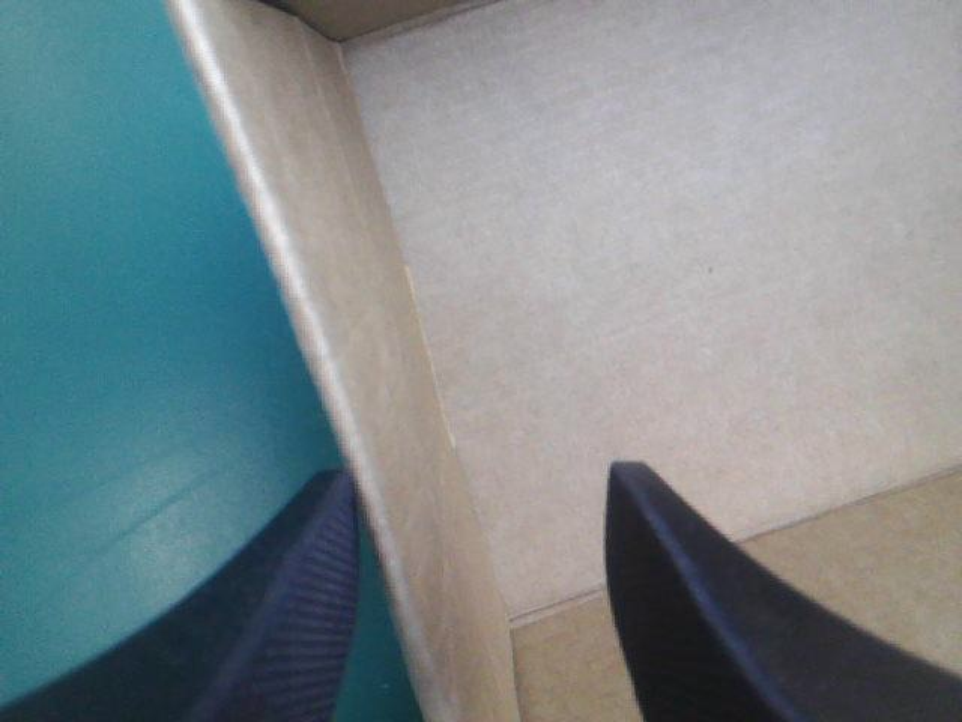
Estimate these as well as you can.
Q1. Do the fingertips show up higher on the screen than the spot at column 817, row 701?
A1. yes

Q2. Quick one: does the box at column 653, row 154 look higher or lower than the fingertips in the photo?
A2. higher

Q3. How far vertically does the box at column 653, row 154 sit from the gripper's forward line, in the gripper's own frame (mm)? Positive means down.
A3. -43

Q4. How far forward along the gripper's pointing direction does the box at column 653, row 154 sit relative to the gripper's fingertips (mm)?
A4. 106

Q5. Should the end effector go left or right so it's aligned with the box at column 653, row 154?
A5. right

